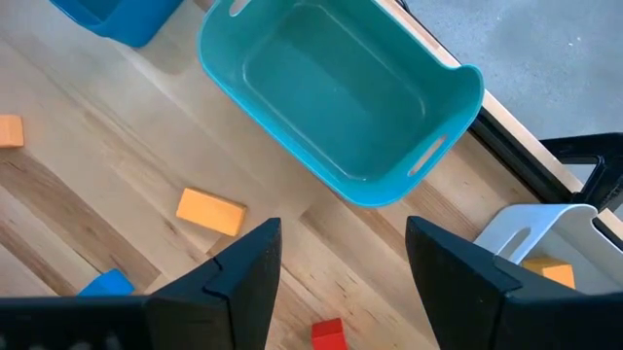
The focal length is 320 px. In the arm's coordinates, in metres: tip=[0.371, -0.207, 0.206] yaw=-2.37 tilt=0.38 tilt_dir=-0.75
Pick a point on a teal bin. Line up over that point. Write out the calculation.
Teal bin: at (340, 92)
Where the gripper would land: (330, 198)
Error right in the image ~ 0.010 m
Error up in the image ~ 0.108 m
Image right, in the arm's axes = (cos(yaw), sin(yaw)) = (cos(-2.37), sin(-2.37)) = (-0.717, -0.697)
Image up, in the arm's axes = (-sin(yaw), cos(yaw)) = (0.697, -0.717)
Move = error right * image right + error up * image up = 0.010 * (-0.717, -0.697) + 0.108 * (0.697, -0.717) = (0.068, -0.084) m
Goal = tip + move = (0.371, -0.207) + (0.068, -0.084) = (0.439, -0.291) m
Length of the move = sqrt(0.068**2 + (-0.084)**2) = 0.108 m
Lined up already (within 0.02 m)? 0.108 >= 0.02, so no
